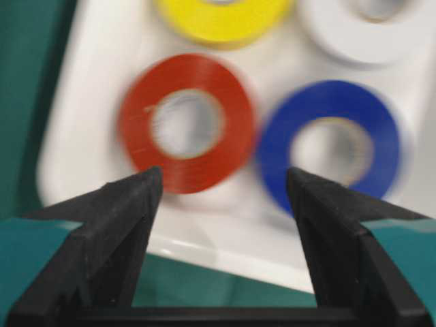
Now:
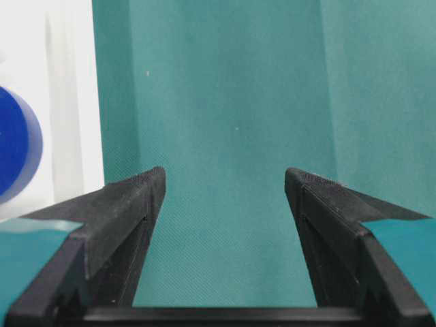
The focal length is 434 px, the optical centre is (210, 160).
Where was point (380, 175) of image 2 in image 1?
out of view
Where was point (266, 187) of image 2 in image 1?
out of view
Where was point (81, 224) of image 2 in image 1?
on the gripper
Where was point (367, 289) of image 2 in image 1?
on the gripper
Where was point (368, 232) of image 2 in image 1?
on the gripper
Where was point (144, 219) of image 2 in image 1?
on the gripper
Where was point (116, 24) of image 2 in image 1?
out of view
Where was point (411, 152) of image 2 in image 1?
out of view
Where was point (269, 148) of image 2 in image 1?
out of view
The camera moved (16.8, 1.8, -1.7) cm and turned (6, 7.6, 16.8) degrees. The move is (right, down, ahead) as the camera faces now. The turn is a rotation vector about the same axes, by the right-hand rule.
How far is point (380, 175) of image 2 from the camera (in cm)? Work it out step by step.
Same point in image 1: out of view, so can't triangulate
Depth ~ 25.6 cm
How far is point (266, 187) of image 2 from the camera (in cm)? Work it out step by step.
Same point in image 1: out of view, so can't triangulate
Depth ~ 25.7 cm
